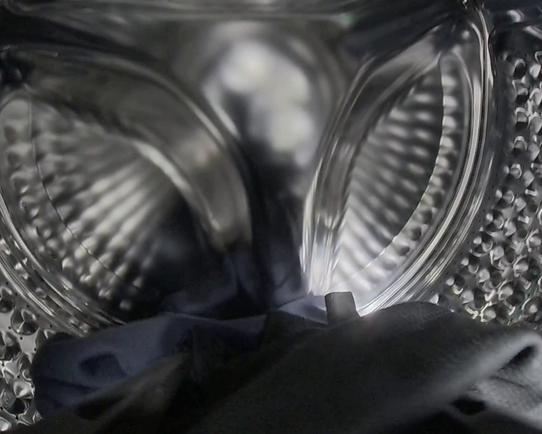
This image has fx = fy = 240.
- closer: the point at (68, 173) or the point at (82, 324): The point at (68, 173)
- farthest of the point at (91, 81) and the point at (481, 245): The point at (481, 245)
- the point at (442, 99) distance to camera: 196 mm
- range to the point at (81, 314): 167 mm
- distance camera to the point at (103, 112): 128 mm
